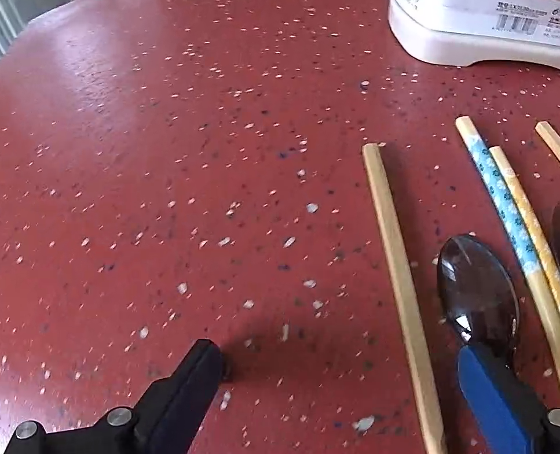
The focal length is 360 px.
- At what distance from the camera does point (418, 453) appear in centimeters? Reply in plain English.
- That's 9 cm.
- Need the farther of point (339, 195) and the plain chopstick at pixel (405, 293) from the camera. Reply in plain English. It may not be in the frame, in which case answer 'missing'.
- Point (339, 195) is the farther one.
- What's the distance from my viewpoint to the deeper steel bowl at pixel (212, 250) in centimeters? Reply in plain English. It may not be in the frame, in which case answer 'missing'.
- missing
